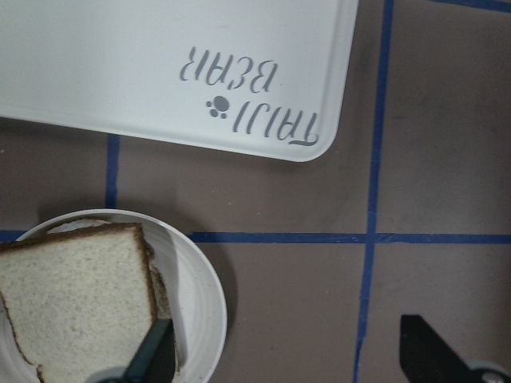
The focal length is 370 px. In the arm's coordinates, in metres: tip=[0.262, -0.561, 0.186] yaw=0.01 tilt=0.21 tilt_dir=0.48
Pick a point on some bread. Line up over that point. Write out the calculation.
Bread: at (77, 286)
Spot straight below the gripper: (233, 250)
Offset right in the image ≈ -0.125 m
Offset up in the image ≈ -0.013 m
Image right, in the arm's axes = (cos(yaw), sin(yaw)) = (cos(0.01), sin(0.01)) = (1.000, 0.010)
Image up, in the arm's axes = (-sin(yaw), cos(yaw)) = (-0.010, 1.000)
Move = offset right × image right + offset up × image up = -0.125 × (1.000, 0.010) + (-0.013) × (-0.010, 1.000) = (-0.125, -0.014) m
Goal = tip + move = (0.262, -0.561) + (-0.125, -0.014) = (0.137, -0.575) m
Length of the move = √((-0.125)² + (-0.014)²) = 0.126 m
Already lined up (within 0.02 m)? 0.126 ≥ 0.02, so no
